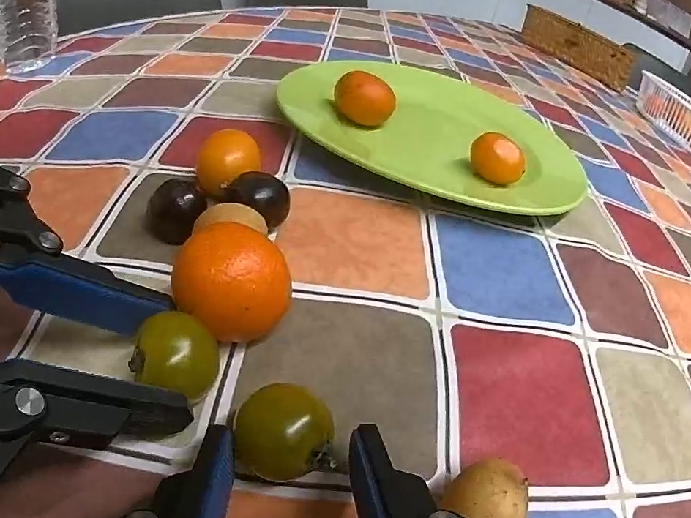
- Along the horizontal axis of the image, is the dark round fruit near [258, 189] left or right of the green plate near [421, 146]?
- left
- Looking at this image, is the smaller tangerine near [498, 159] placed to the right or the left of the green fruit near [282, 426]?
- right
- As seen in the frame, should the dark round fruit near [258, 189] be carried up or down to reach the green fruit near [282, 426]?
- down
- If someone dragged the smaller tangerine to the green fruit near [282, 426], would that drag bring the object closer to the camera or farther from it?
- closer
- If the robot picked up the green fruit near [282, 426] and carried it to the dark round fruit near [258, 189], would that object end up farther from the camera or closer to it than where it started?
- farther
- Using the green plate near [421, 146] as the baseline, is the green fruit near [282, 426] closer to the camera or farther from it?
- closer
- Picture-wise, is the green plate near [421, 146] up or down from the green fruit near [282, 426]?
- up
- As seen in the frame, should the green fruit near [282, 426] be carried up or down to reach the smaller tangerine?
- up
